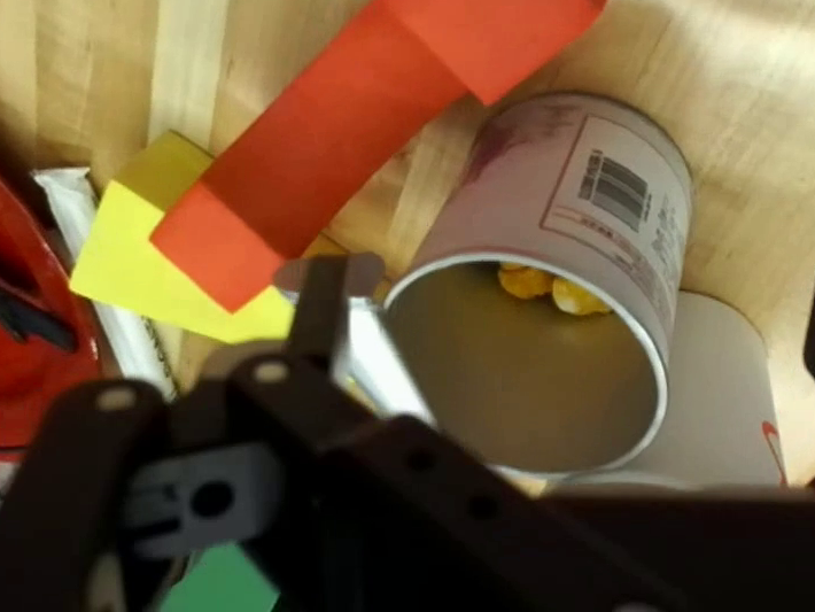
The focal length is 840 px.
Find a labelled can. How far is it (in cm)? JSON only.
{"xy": [543, 380], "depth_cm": 25.1}
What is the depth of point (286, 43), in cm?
28.8
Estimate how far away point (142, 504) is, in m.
0.099
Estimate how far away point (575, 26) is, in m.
0.171
